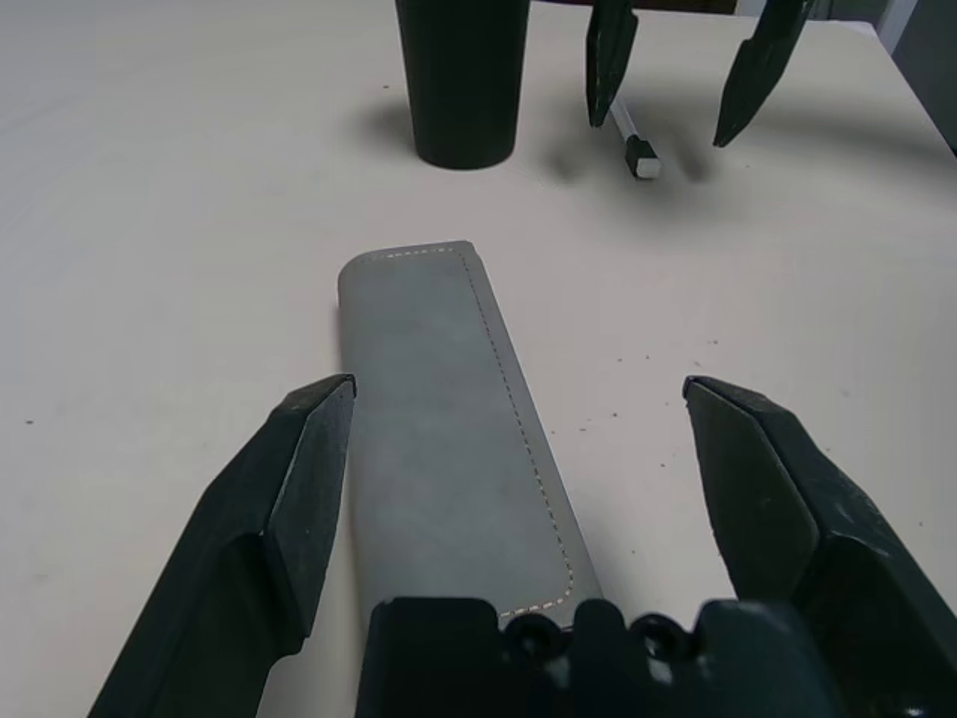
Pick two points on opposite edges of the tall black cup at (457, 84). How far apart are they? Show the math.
Physical size ~ 6.0 cm
Edges: (407, 84), (519, 84)
Size in pixels = 519 - 407 = 112 px
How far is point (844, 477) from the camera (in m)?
0.084
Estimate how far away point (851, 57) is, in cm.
47.4
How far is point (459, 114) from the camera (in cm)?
31.2
